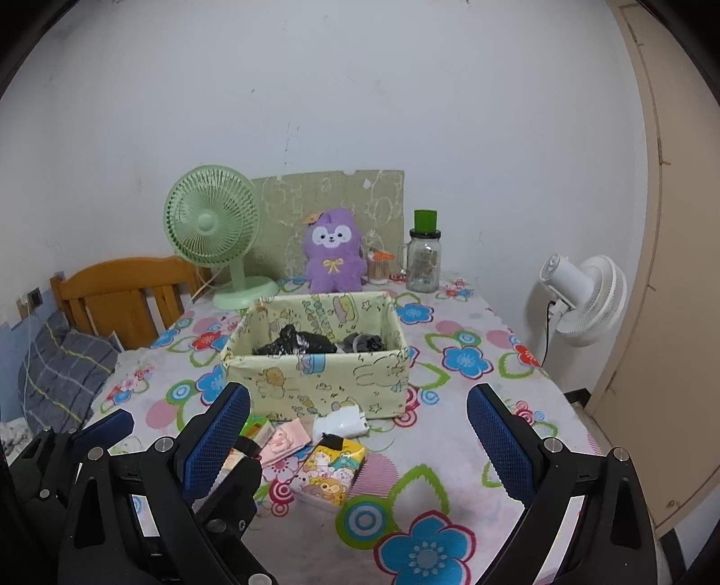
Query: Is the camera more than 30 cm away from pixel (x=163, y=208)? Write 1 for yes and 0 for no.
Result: 1
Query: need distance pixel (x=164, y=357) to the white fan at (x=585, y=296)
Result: Measured in 3D, the distance from pixel (x=164, y=357) to the white fan at (x=585, y=296) is 100.7 cm.
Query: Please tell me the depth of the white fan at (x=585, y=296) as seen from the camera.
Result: The white fan at (x=585, y=296) has a depth from the camera of 57.8 cm.
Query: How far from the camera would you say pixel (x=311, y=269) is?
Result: Pixel (x=311, y=269) sits 62.0 cm from the camera.
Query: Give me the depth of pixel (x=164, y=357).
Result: The z-distance from the camera to pixel (x=164, y=357) is 41.4 cm.
